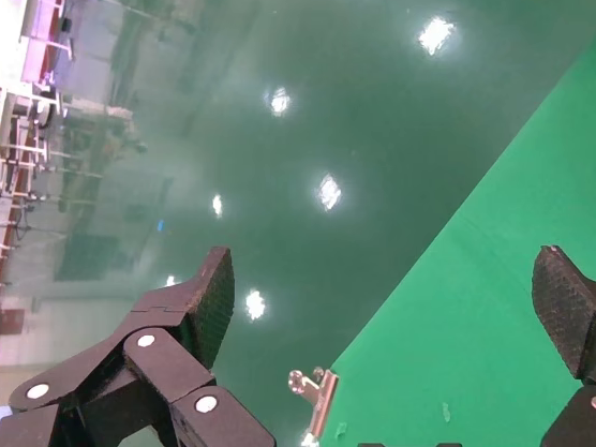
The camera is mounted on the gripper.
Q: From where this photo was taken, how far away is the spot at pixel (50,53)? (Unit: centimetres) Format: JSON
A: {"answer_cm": 400.9}
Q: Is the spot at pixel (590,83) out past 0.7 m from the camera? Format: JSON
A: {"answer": false}
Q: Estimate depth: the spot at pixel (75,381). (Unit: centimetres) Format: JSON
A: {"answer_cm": 10.0}
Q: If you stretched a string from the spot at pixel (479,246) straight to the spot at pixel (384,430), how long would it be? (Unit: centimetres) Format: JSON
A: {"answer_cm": 20.3}
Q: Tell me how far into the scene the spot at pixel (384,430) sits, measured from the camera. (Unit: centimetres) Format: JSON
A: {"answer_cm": 43.4}
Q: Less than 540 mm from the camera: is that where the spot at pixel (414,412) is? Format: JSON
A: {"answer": true}
